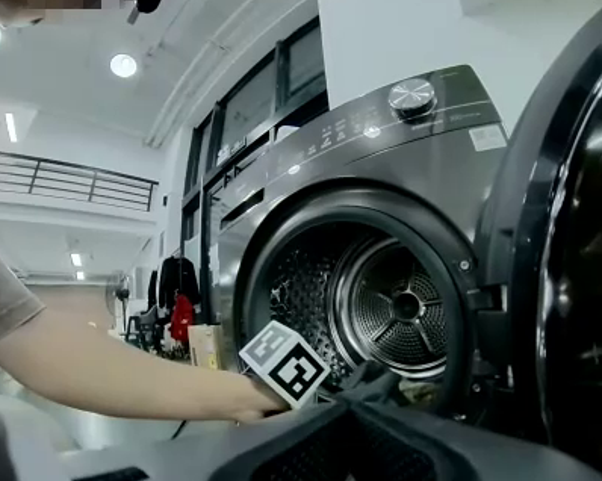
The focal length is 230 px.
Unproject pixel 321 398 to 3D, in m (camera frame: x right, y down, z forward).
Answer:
(0.019, 0.194, 0.239)

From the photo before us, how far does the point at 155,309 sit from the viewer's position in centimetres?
288.0

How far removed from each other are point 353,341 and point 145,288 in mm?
4765

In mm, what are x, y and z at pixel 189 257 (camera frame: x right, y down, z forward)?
(-1834, 236, 3716)

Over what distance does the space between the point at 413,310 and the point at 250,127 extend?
11.040 ft

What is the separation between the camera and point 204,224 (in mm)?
3474

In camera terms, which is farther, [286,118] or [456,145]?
[286,118]

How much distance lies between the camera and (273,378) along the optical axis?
21.6cm

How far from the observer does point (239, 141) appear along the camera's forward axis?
2.990 metres

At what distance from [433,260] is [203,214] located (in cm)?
367.0

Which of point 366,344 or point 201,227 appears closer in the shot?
point 366,344

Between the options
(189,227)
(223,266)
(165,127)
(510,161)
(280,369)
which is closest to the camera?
(510,161)

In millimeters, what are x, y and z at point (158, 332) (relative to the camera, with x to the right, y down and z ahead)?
(-2030, 1157, 2842)

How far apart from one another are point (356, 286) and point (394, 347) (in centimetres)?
25.6

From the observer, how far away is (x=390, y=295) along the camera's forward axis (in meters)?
0.703

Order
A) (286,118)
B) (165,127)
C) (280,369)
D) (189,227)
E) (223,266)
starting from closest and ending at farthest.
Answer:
(280,369) < (223,266) < (286,118) < (189,227) < (165,127)

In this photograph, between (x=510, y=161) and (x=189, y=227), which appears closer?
(x=510, y=161)

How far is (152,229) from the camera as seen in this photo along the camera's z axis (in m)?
4.651

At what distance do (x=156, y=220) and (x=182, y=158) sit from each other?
4.369ft

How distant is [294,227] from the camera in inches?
15.74

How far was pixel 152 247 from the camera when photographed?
14.886ft

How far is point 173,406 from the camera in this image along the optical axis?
20.3 cm

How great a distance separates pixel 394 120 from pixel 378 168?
3.07 inches
